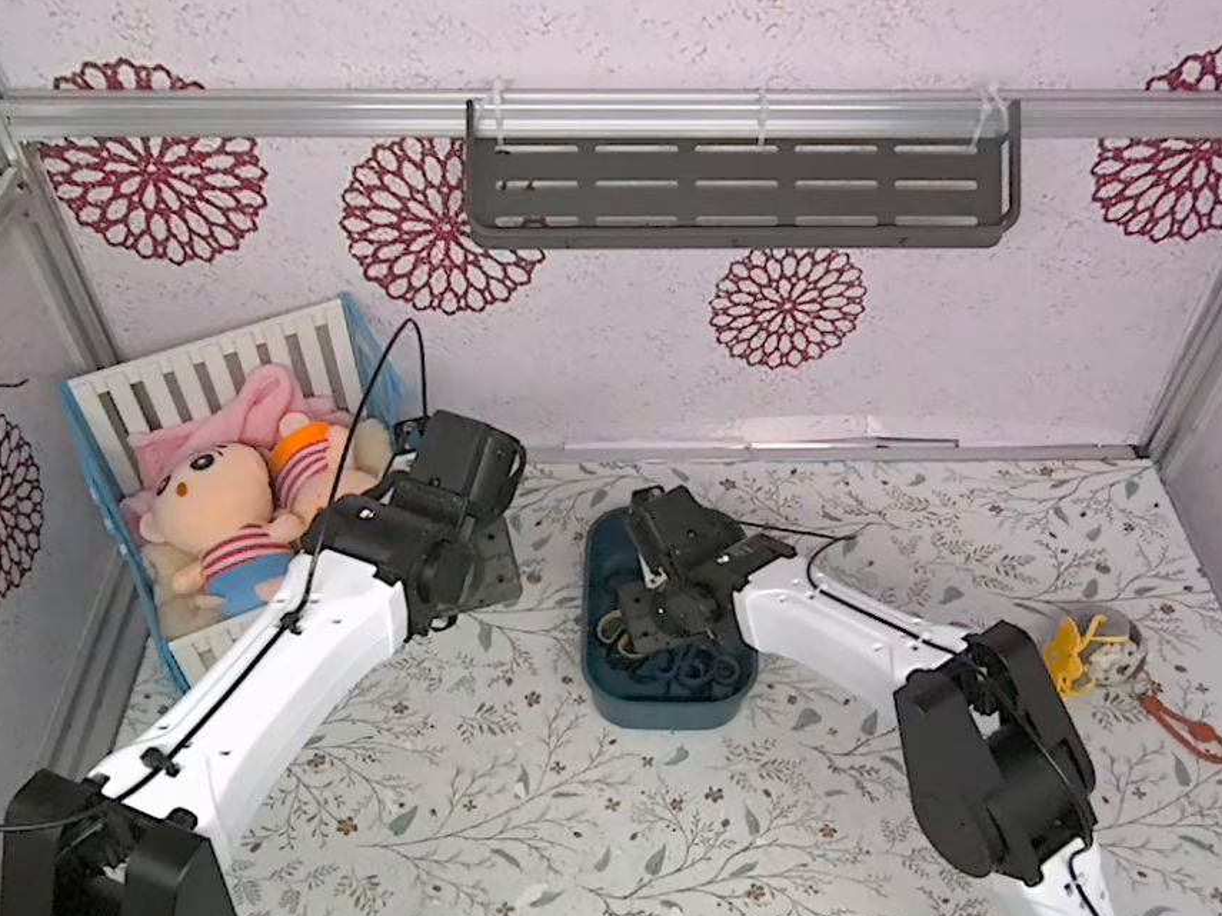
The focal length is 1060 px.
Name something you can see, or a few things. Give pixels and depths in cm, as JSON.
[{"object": "pink plush doll", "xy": [202, 489], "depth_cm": 98.5}, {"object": "red orange small tool", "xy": [1189, 732], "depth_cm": 100.9}]
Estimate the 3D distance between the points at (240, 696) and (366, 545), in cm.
12.2
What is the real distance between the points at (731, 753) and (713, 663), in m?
0.087
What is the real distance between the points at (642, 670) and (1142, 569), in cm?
55.7
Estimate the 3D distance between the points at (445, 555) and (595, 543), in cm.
47.1
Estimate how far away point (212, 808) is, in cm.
46.7
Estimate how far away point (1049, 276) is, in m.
1.136
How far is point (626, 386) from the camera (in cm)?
123.7
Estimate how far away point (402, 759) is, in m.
0.993
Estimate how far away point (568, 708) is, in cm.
102.8
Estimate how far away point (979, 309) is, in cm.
116.5
